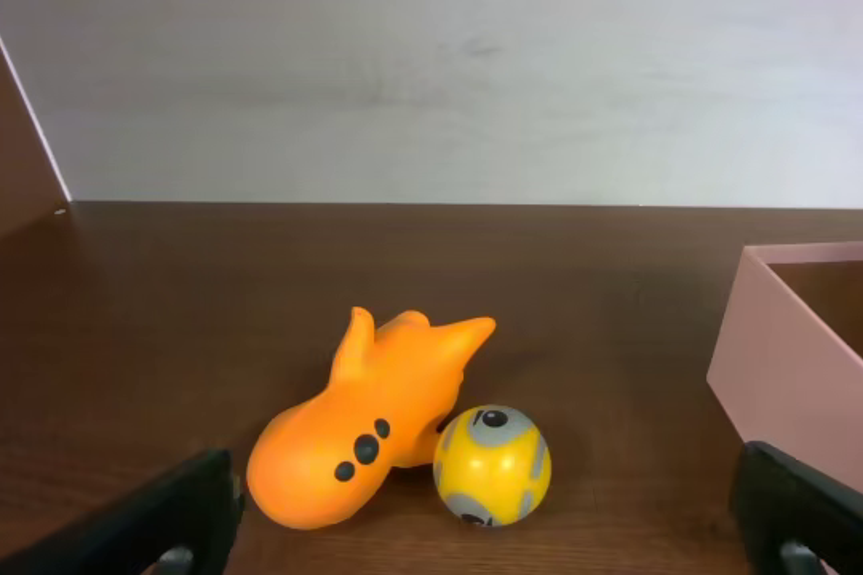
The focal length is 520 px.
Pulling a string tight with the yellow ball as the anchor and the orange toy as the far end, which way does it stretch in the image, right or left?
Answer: left
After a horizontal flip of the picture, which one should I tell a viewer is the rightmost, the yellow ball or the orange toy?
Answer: the orange toy
